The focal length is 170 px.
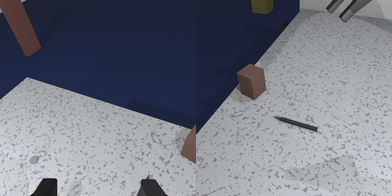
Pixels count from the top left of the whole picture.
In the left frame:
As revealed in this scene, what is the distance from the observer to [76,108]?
1.787ft

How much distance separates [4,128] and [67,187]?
0.952 feet

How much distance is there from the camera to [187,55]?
5.883ft

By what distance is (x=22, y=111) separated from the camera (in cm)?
57.6

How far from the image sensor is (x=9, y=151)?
1.550ft

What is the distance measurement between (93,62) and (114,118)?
157.4 centimetres

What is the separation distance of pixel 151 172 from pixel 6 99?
54.4cm

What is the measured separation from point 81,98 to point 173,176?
1.108 feet

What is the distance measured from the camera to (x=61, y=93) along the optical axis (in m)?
0.605

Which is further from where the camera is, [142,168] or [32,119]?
[32,119]

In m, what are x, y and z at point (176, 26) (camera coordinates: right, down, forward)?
(1.001, -0.919, 2.253)

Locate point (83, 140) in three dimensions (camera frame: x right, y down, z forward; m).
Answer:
(-0.038, 0.111, 0.459)

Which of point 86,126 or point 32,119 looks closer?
point 86,126

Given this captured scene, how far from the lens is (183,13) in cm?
246.8

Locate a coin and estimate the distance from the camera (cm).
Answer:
(33, 160), 43.9 cm

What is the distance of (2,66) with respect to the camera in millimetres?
2315

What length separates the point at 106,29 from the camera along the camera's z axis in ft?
8.367
